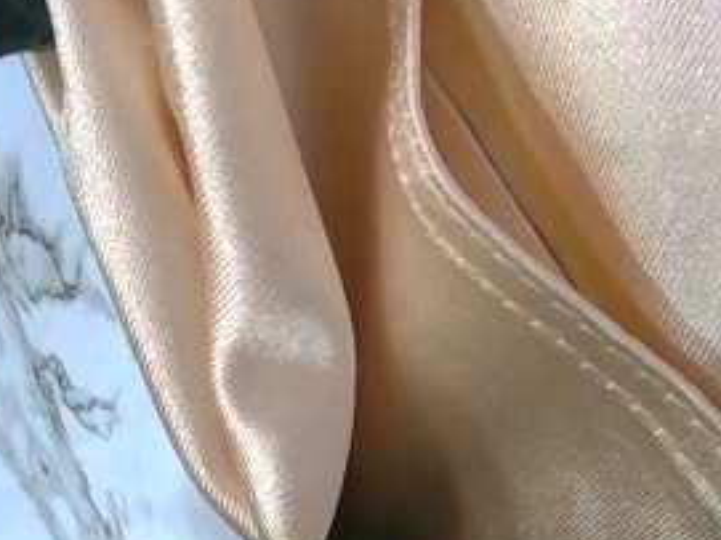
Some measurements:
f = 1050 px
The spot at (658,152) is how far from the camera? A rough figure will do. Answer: 10 cm
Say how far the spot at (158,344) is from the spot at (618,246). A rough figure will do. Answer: 5 cm
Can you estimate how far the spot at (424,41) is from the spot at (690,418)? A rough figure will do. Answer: 5 cm
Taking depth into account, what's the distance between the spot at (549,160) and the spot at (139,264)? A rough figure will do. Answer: 5 cm
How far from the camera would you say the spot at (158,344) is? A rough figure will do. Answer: 12 cm
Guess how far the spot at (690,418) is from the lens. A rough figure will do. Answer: 10 cm
